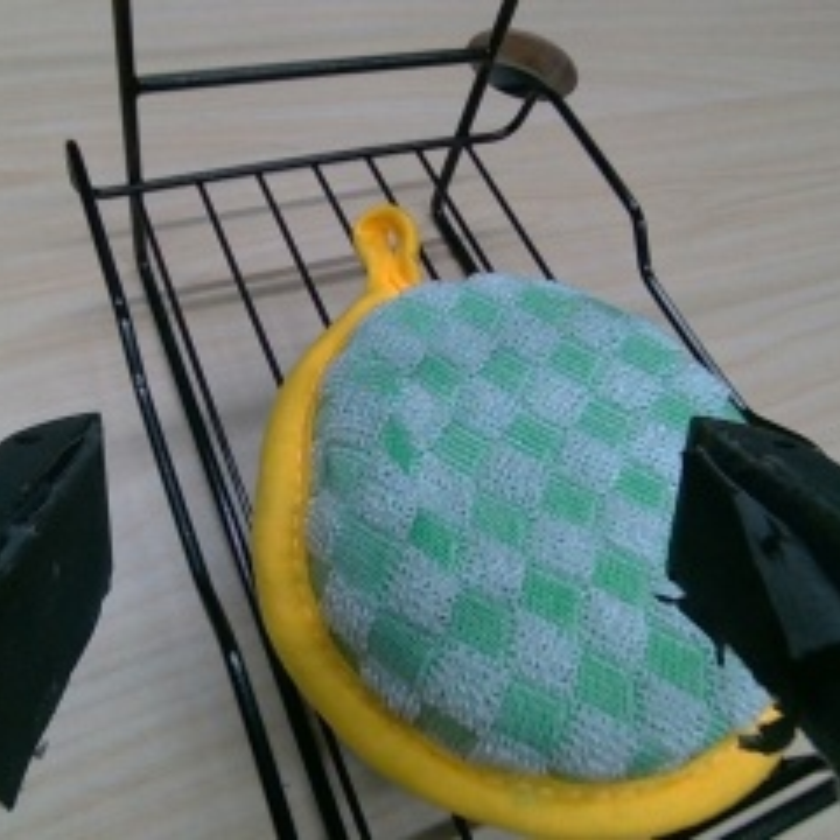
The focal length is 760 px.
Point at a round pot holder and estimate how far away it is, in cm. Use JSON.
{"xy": [498, 656], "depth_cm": 13.2}
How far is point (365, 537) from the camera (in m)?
0.141
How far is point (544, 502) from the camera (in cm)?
14.6
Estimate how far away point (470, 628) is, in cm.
13.3
